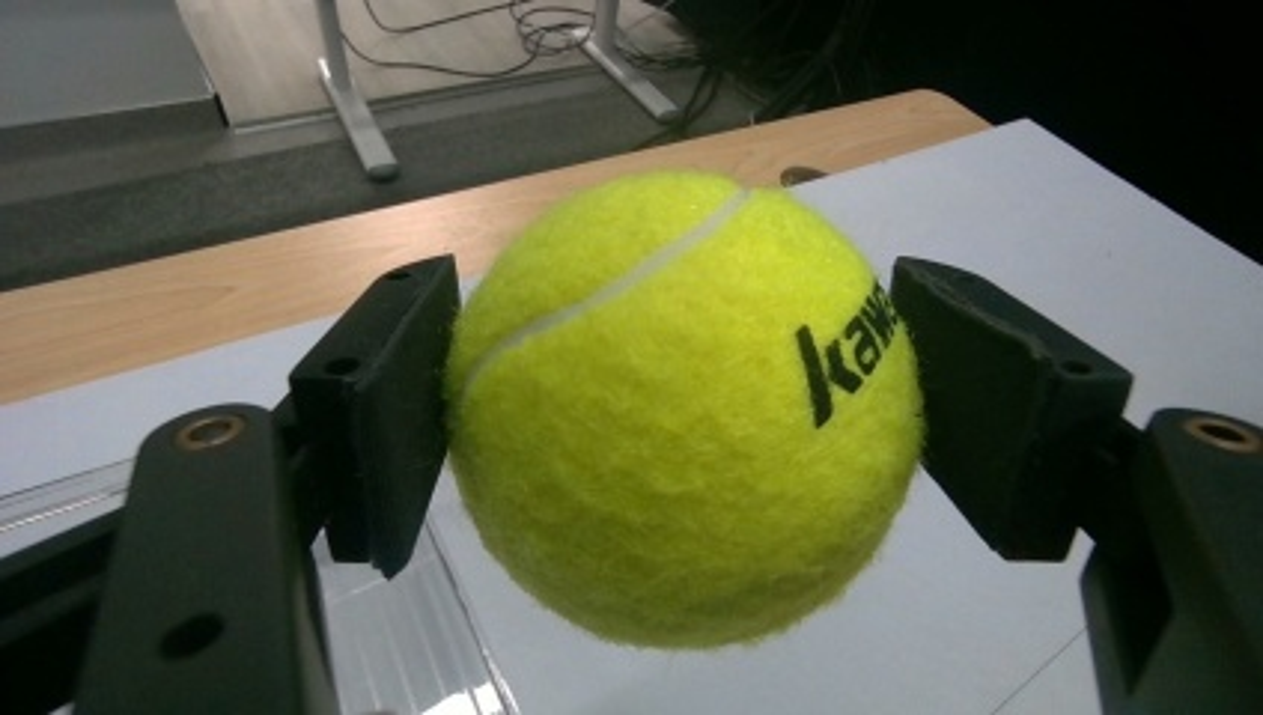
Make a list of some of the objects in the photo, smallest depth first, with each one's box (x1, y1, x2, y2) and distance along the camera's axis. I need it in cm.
1. clear plastic container: [0, 462, 518, 715]; 22.8 cm
2. white metal desk leg: [316, 0, 399, 182]; 148.7 cm
3. black cable: [754, 0, 873, 122]; 158.3 cm
4. white metal desk leg: [575, 0, 679, 122]; 201.2 cm
5. black cable: [634, 66, 724, 149]; 203.5 cm
6. black cable: [343, 0, 593, 77]; 208.4 cm
7. black cable: [620, 42, 703, 72]; 209.7 cm

